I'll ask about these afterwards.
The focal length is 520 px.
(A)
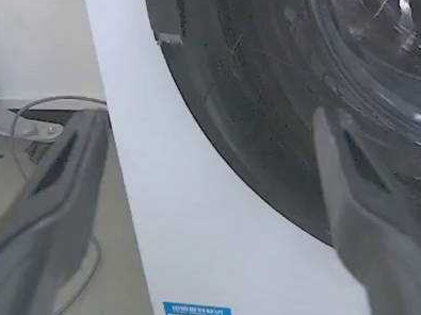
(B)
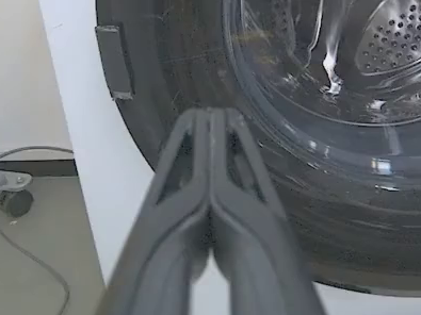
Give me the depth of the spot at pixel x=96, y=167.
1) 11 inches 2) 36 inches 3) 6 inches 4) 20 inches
4)
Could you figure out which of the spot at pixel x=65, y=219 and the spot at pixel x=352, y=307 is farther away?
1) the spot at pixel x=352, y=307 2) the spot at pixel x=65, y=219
2)
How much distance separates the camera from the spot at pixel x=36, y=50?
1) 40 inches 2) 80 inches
1)
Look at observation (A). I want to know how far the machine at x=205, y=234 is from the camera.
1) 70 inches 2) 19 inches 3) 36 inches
2)
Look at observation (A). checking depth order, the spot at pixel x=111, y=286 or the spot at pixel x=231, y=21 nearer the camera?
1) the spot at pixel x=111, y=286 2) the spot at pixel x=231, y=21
2)
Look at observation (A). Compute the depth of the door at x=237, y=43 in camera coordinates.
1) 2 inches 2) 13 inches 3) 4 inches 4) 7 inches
2)
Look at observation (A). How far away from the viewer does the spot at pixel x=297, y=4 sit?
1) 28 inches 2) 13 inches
2)
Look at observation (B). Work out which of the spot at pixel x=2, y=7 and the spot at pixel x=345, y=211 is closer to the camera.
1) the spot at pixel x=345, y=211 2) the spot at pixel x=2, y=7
1)
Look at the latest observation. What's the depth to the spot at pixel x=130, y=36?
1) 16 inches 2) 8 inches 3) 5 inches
1)
